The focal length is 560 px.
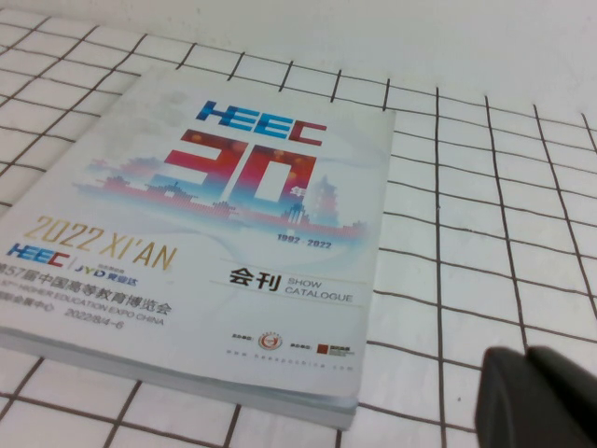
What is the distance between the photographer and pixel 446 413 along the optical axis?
27.7cm

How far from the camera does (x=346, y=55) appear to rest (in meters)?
0.559

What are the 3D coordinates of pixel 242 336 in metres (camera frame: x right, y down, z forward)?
(-0.025, 0.049, 0.279)

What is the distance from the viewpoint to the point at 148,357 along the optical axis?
26.4 cm

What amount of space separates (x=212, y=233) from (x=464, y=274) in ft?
0.528

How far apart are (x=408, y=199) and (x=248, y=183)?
12.1cm

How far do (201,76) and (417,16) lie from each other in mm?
209

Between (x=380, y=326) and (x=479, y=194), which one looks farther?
(x=479, y=194)

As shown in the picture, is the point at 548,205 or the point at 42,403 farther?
the point at 548,205

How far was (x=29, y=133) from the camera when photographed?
1.348 feet

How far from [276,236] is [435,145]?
8.15 inches

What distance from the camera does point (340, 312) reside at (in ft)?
0.989

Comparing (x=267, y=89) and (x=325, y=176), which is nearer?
(x=325, y=176)

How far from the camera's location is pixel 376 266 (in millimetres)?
353

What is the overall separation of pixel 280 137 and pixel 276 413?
0.756 ft

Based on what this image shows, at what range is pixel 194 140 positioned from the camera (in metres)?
0.410

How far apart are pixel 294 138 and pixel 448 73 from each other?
216 mm

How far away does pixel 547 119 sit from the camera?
54.5cm

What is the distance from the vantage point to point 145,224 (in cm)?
33.3

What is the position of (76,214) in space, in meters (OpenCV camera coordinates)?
(-0.128, -0.015, 0.332)

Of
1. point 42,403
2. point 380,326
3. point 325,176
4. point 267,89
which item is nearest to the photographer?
point 42,403

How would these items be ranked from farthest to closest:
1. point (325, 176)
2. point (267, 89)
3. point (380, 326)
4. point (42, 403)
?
point (267, 89), point (325, 176), point (380, 326), point (42, 403)

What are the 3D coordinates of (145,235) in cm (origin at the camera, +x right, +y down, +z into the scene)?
(-8.6, -0.2, 32.6)
